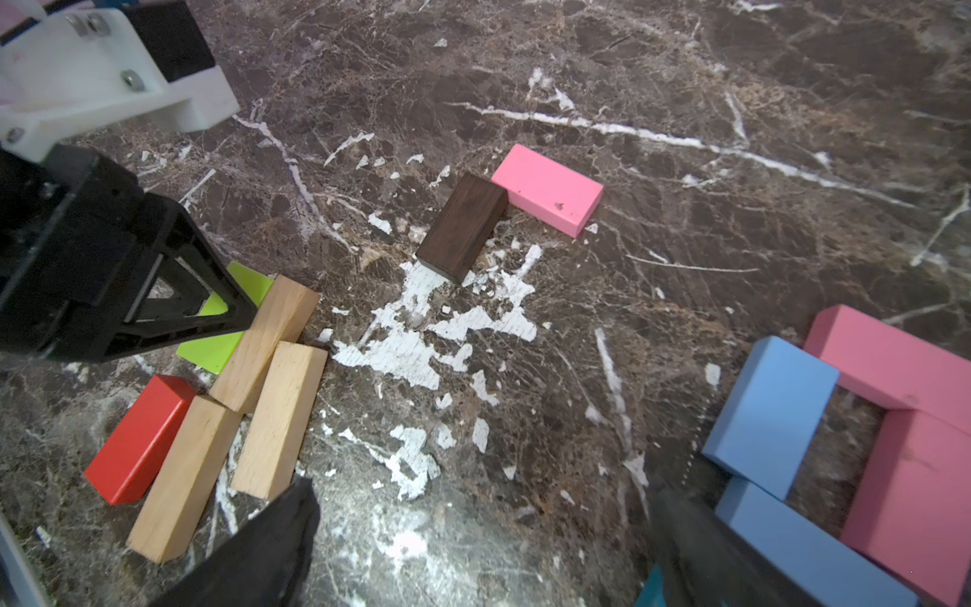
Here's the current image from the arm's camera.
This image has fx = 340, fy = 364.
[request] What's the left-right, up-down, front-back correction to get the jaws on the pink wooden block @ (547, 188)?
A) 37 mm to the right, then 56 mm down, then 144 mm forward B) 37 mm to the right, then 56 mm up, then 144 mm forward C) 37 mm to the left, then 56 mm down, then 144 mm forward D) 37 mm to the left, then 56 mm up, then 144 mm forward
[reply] B)
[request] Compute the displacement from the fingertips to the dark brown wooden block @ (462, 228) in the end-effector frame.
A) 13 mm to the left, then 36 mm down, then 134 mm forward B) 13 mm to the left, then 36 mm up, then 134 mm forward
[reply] B)
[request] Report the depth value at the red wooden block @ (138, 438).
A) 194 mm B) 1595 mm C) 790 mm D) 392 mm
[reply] A)
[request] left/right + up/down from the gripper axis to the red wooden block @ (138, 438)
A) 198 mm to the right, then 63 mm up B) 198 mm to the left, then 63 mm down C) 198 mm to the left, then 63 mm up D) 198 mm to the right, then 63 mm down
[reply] B)
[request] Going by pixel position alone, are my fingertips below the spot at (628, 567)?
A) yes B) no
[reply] B)
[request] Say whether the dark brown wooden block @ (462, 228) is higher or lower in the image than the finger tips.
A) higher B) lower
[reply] A)
